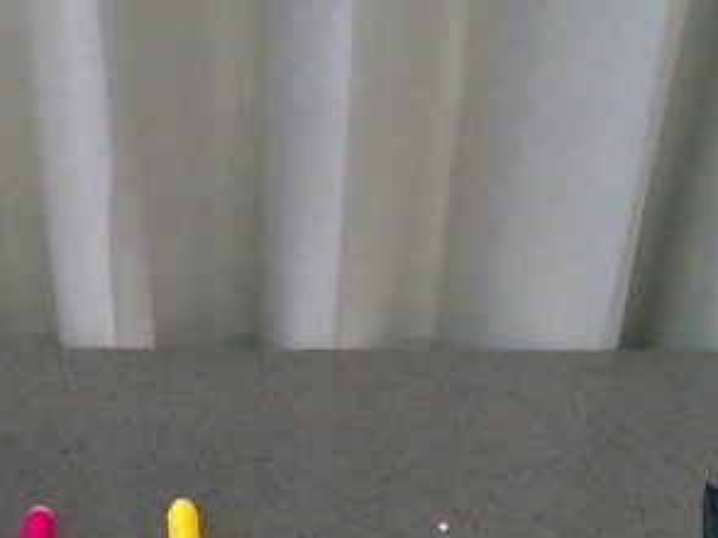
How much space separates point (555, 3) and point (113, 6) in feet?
0.835

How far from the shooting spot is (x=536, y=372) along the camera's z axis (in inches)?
26.10

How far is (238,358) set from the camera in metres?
0.655

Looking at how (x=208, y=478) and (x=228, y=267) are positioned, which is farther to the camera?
(x=228, y=267)

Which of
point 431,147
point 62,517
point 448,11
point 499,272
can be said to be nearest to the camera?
point 62,517

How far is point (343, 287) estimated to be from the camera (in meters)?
0.646

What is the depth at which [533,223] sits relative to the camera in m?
0.656

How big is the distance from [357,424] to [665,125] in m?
0.273

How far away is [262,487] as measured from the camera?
0.539 m

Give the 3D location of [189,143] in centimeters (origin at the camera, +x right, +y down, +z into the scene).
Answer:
(-10.8, -8.0, 60.9)

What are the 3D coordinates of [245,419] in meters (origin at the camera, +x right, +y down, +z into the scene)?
(-0.070, 0.092, 0.594)

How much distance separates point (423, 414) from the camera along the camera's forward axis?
612 millimetres

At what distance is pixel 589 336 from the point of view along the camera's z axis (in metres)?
0.694

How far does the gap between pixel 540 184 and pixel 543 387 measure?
13.0 centimetres

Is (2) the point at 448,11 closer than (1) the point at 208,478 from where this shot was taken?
No

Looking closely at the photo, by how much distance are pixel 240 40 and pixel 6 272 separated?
242mm

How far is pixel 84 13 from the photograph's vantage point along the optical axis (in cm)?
51.5

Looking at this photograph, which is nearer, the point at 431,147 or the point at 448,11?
the point at 448,11

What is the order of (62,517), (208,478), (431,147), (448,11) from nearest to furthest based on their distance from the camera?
(62,517) < (208,478) < (448,11) < (431,147)

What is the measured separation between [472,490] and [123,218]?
26.0 centimetres

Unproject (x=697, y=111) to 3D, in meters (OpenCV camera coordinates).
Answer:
(0.211, -0.100, 0.650)

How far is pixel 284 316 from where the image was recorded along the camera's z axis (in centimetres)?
66.7

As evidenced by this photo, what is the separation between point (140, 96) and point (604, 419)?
0.343m
